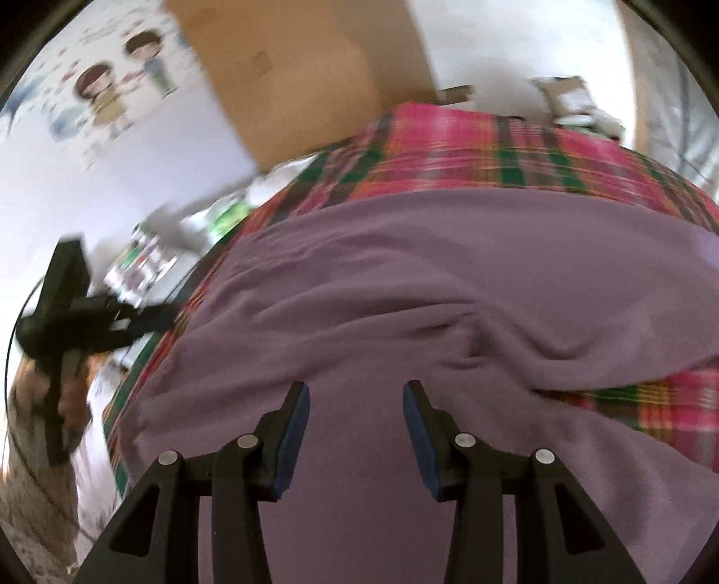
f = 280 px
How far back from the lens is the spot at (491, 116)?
Estimated at 0.332 m.
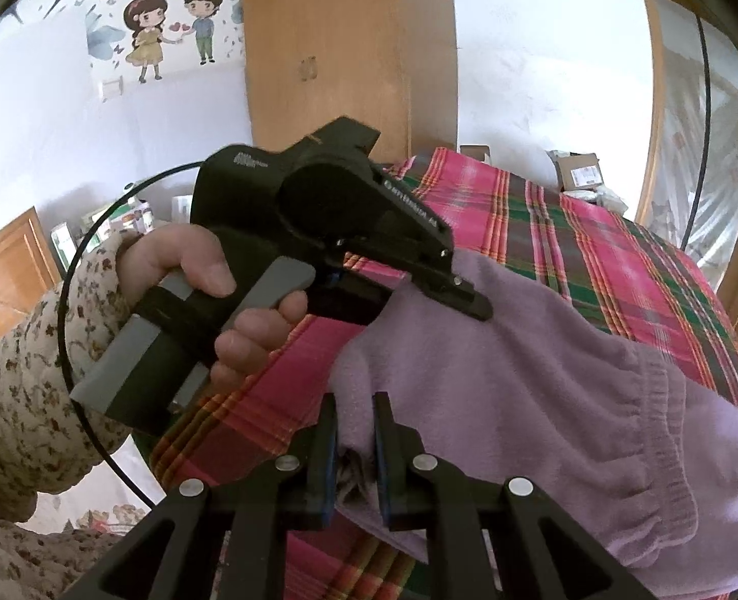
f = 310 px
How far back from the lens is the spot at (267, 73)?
Estimated at 1.060 m.
